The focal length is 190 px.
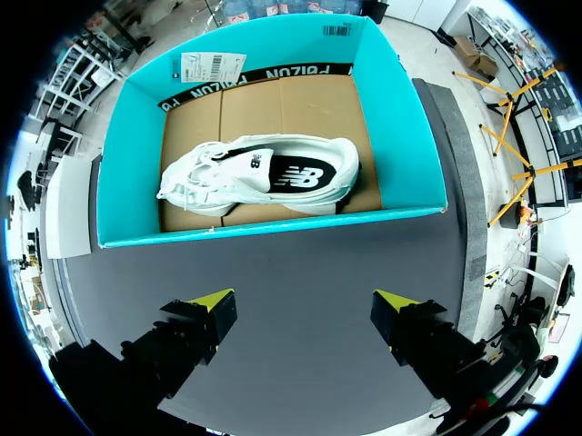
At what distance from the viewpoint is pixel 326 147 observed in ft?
0.669

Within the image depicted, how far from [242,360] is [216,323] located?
1.031ft

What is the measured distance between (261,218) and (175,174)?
0.481 feet

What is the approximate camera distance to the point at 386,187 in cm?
25.2

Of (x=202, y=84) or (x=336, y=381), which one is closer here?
(x=202, y=84)

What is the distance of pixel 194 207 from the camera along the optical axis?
23.5 cm

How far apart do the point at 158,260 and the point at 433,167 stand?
45.2cm

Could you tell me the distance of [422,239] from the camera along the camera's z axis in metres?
0.286

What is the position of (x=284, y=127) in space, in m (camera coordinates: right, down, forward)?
(-0.034, -0.158, 0.286)

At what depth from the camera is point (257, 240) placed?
0.951 ft

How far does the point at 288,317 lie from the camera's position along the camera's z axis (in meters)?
0.289

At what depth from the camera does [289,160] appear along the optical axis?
0.240m

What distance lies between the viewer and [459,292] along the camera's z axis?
284mm

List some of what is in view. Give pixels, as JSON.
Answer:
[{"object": "teal shoebox", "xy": [137, 146]}]

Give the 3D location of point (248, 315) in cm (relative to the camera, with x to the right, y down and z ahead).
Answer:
(-9.6, 15.8, 29.1)

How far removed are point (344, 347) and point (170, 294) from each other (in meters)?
0.348

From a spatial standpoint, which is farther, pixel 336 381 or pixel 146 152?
pixel 336 381

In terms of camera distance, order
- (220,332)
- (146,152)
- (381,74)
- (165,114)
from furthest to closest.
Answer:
1. (165,114)
2. (146,152)
3. (381,74)
4. (220,332)
